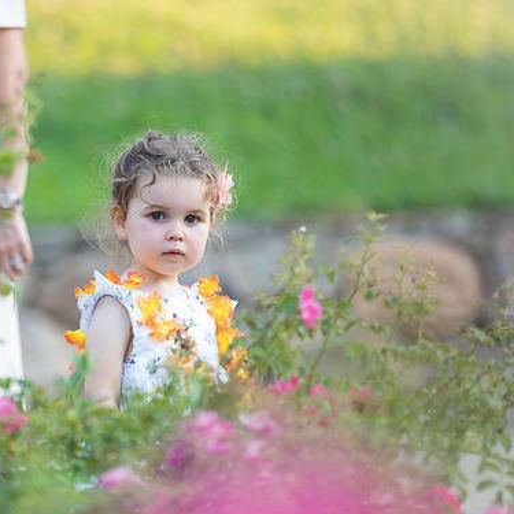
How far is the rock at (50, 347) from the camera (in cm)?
1377.3
